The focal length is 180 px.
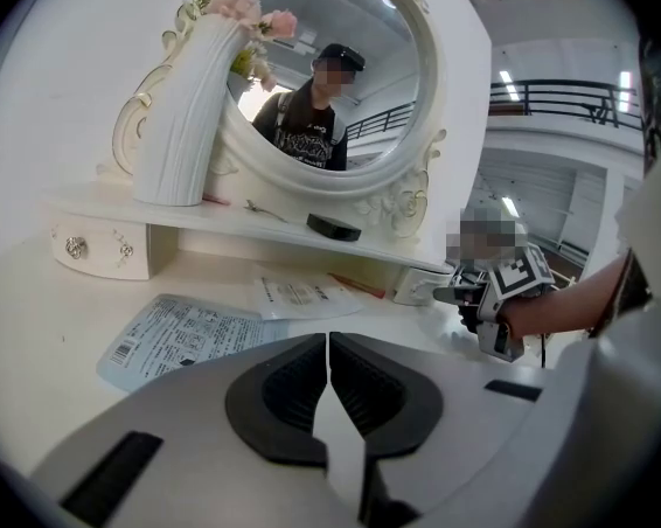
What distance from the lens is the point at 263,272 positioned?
0.265m

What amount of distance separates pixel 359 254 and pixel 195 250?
0.868ft

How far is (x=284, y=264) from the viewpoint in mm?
320

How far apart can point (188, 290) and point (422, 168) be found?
49.8 cm

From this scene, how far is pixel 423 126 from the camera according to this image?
0.306 metres

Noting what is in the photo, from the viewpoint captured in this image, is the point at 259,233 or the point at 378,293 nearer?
the point at 259,233

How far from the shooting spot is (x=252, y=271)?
262 mm

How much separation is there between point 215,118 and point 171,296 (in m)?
0.212

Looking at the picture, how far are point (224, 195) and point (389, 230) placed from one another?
1.149 ft

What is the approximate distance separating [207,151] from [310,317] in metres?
0.239

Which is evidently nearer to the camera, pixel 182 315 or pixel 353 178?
pixel 182 315

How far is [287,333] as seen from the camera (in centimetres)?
17.7

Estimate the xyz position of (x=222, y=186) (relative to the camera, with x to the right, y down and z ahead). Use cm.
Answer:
(-17.0, -12.0, 23.4)

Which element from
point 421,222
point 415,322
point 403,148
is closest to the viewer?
point 415,322

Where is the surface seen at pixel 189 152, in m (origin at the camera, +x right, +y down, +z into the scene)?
(-0.150, -0.117, 0.135)

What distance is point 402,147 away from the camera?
0.319 metres

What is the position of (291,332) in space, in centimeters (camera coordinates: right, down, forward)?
(-4.1, 7.3, 18.0)

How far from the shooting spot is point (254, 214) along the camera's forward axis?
0.234 metres

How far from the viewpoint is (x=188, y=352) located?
0.362ft

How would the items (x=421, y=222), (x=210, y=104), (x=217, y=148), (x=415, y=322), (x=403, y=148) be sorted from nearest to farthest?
(x=210, y=104)
(x=217, y=148)
(x=415, y=322)
(x=403, y=148)
(x=421, y=222)

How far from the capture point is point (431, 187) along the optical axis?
40.4 centimetres

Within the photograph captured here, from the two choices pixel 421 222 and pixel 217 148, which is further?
pixel 421 222

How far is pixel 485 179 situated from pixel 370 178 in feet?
13.362
